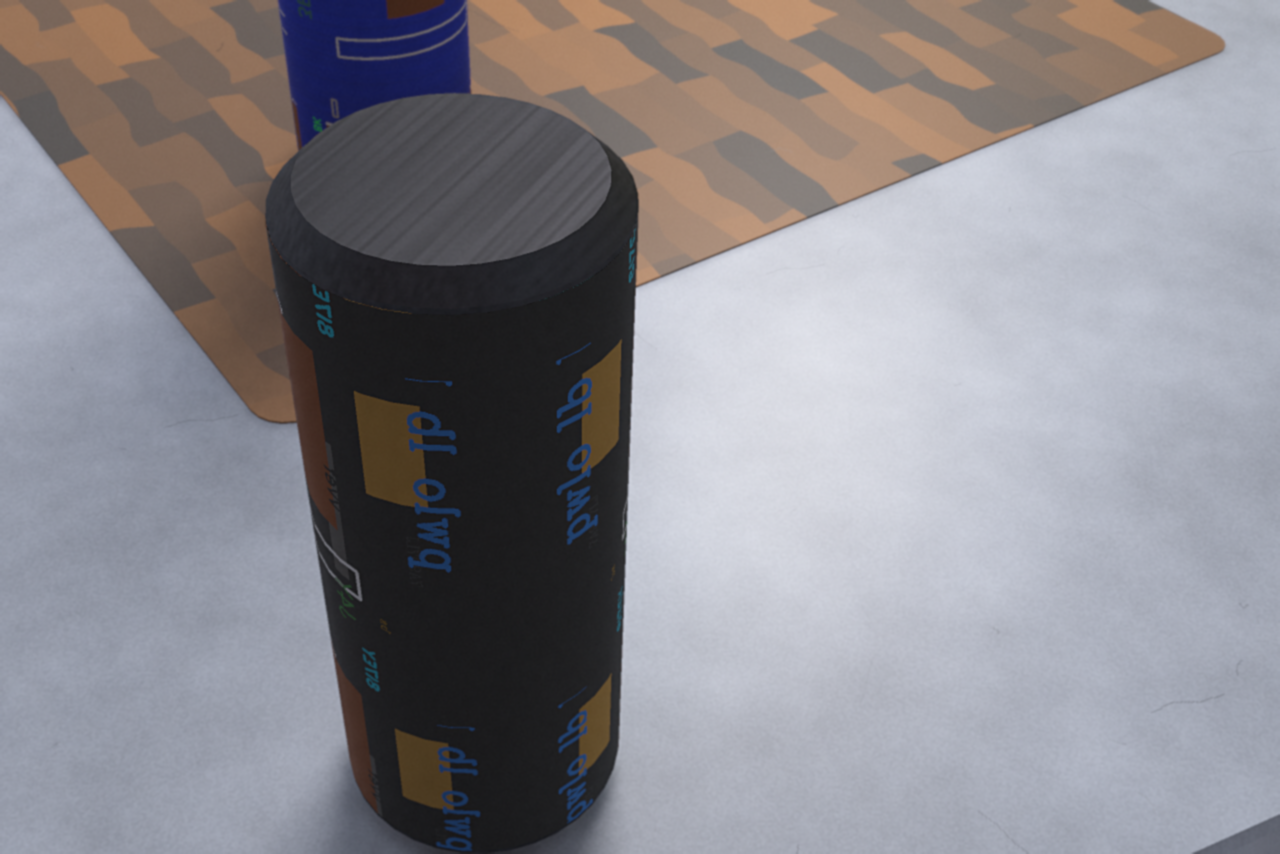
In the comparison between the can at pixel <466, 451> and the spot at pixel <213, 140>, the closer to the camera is the can at pixel <466, 451>.
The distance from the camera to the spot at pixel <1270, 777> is 30cm.
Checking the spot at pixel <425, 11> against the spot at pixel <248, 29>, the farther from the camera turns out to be the spot at pixel <248, 29>.
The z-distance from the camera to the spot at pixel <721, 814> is 29cm.
